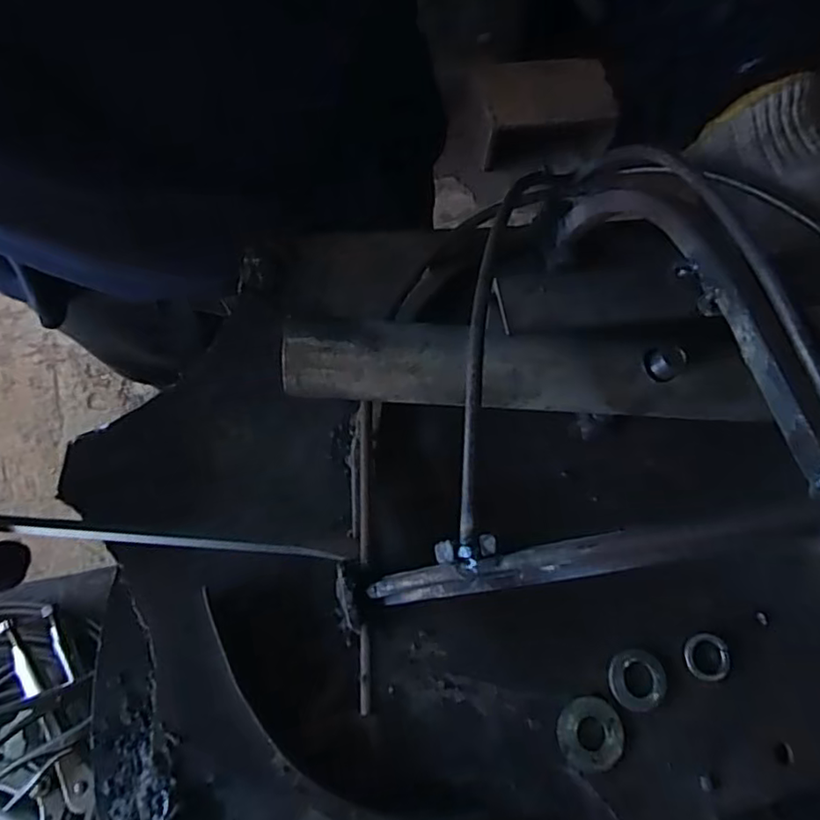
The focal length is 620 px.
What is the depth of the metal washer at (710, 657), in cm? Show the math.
Opposite edges: (707, 632), (707, 682)
Physical span ~ 2.1 cm
Span in pixels = 682 - 632 = 50 px
Distance = focal length * physical span / span in pixels = 620 * 2.1 / 50 = 26.0 cm
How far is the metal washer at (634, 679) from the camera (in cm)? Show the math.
Opposite edges: (637, 649), (637, 713)
Physical span ~ 2.6 cm
Span in pixels = 713 - 649 = 64 px
Distance = focal length * physical span / span in pixels = 620 * 2.6 / 64 = 25.2 cm
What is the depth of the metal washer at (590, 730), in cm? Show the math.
Opposite edges: (590, 695), (590, 774)
Physical span ~ 3.1 cm
Span in pixels = 774 - 695 = 79 px
Distance = focal length * physical span / span in pixels = 620 * 3.1 / 79 = 24.3 cm
